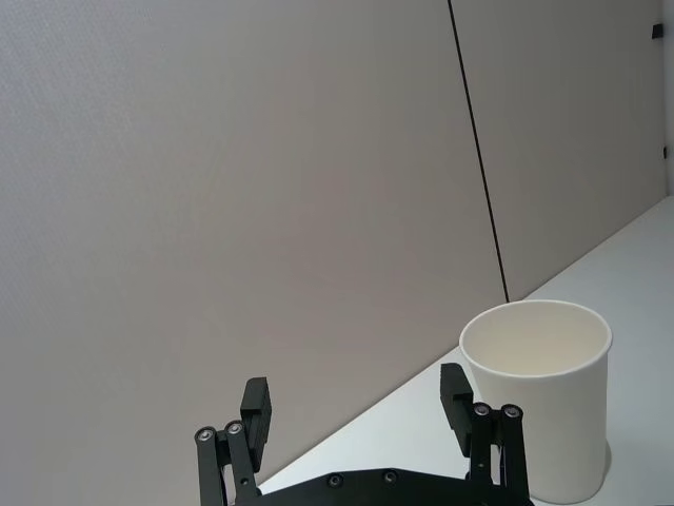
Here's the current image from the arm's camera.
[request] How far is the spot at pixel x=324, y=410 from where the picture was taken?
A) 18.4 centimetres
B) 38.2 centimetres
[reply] B
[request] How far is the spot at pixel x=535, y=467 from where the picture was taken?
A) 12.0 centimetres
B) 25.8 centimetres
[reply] B
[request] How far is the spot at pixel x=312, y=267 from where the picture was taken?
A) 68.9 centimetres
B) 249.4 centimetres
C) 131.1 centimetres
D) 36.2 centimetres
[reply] D
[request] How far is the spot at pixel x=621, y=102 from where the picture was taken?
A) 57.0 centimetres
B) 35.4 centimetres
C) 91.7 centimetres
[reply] A
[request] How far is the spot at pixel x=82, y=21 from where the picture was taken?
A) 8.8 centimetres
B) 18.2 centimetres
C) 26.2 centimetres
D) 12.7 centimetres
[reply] C
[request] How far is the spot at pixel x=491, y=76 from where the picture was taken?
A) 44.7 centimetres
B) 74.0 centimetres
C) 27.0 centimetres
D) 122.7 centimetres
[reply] A
